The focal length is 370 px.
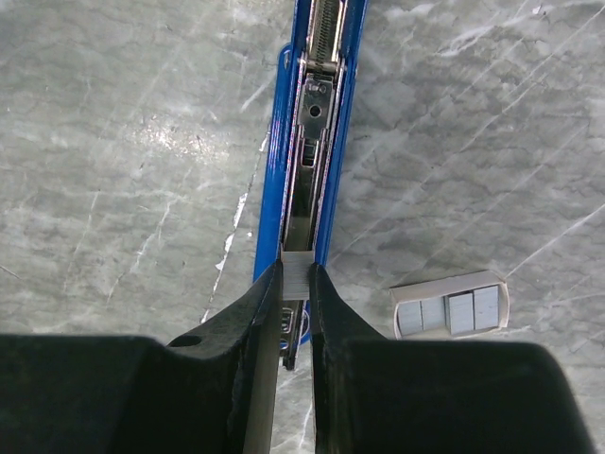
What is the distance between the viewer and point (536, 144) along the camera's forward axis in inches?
6.65

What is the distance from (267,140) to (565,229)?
15.6cm

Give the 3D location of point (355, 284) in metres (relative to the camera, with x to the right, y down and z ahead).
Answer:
(0.025, 0.031, 0.199)

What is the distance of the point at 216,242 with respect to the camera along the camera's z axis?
0.187 meters

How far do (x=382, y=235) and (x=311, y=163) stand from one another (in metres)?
0.063

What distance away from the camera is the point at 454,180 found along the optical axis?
175mm

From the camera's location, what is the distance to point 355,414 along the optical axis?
3.1cm

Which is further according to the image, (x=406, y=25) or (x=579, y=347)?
(x=579, y=347)

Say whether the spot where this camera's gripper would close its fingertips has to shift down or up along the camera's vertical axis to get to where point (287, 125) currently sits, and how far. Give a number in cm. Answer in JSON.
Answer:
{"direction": "up", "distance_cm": 5.7}

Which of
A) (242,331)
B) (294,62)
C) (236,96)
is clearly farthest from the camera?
(236,96)

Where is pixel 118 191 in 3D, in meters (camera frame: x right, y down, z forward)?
(-0.090, -0.016, 0.175)

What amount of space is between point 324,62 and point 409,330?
147mm

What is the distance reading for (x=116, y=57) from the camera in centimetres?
15.1

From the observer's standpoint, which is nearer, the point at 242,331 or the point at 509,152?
the point at 242,331

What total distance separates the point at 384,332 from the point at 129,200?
152 mm

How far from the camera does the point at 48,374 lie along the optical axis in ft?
0.106

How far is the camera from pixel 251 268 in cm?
19.3

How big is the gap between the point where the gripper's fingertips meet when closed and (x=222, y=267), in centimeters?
5.9

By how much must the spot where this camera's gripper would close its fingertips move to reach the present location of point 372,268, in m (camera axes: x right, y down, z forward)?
(0.038, 0.004, 0.045)

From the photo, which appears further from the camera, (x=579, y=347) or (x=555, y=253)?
(x=579, y=347)

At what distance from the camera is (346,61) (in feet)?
0.435

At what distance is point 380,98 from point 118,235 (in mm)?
141

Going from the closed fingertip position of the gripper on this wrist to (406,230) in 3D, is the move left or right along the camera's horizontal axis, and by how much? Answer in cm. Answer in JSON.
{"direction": "right", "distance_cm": 5.3}

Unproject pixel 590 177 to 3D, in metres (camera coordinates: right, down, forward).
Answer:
(0.134, -0.023, 0.176)

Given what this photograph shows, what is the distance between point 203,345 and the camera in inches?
2.72

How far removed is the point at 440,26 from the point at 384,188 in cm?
7.1

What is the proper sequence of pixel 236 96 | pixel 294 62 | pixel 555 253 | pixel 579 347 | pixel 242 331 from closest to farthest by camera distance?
pixel 242 331 < pixel 294 62 < pixel 236 96 < pixel 555 253 < pixel 579 347
